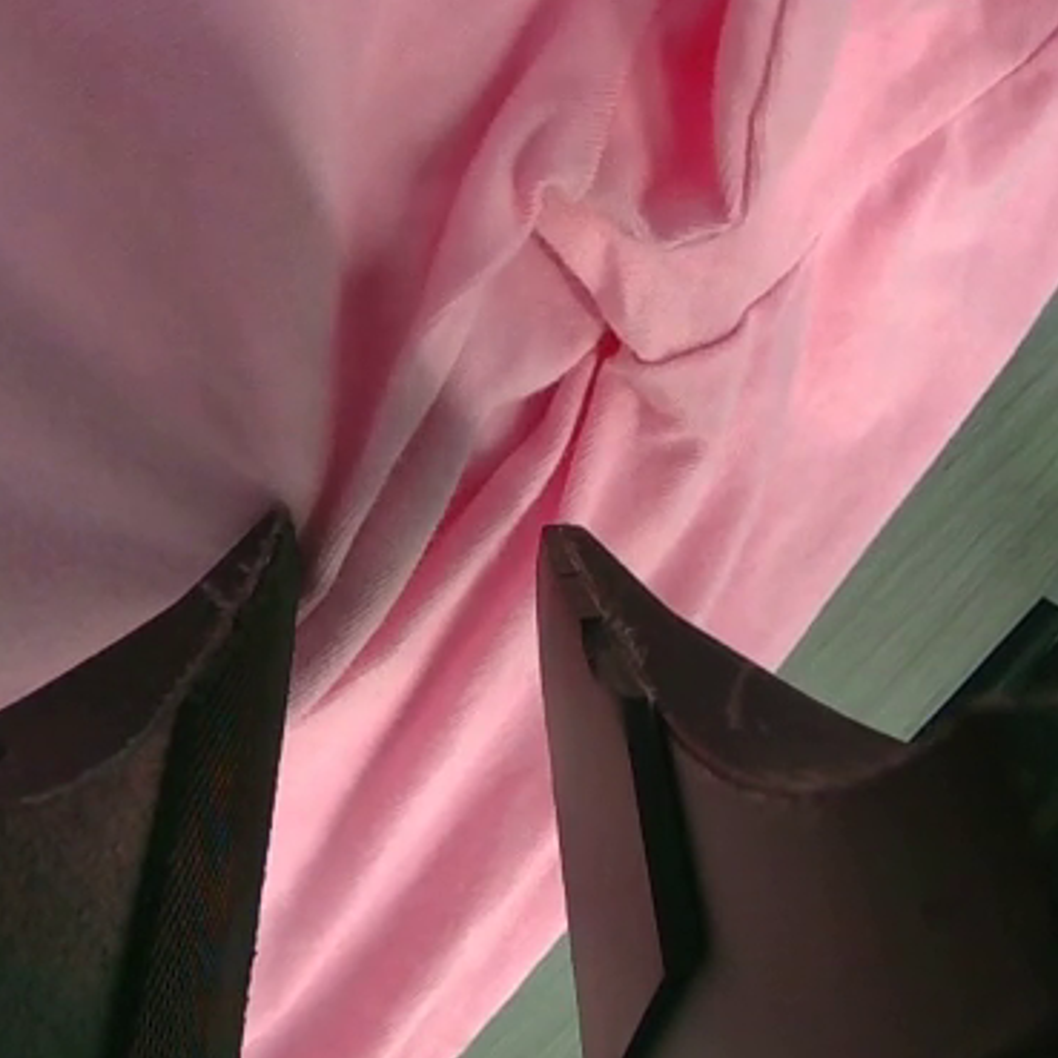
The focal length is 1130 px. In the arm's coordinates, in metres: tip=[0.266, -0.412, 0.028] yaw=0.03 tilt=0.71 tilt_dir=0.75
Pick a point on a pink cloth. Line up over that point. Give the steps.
Pink cloth: at (96, 133)
Where the gripper would land: (404, 522)
Error right in the picture ~ -0.035 m
Error up in the picture ~ 0.056 m
Picture right, in the arm's axes = (cos(yaw), sin(yaw)) = (cos(0.03), sin(0.03)) = (1.000, 0.030)
Picture up, in the arm's axes = (-sin(yaw), cos(yaw)) = (-0.030, 1.000)
Move = error right * picture right + error up * picture up = -0.035 * (1.000, 0.030) + 0.056 * (-0.030, 1.000) = (-0.037, 0.055) m
New position = tip + move = (0.266, -0.412) + (-0.037, 0.055) = (0.229, -0.357) m
Distance to move = sqrt((-0.037)**2 + 0.055**2) = 0.066 m
Lined up to begin with (within 0.02 m)? 0.066 >= 0.02, so no
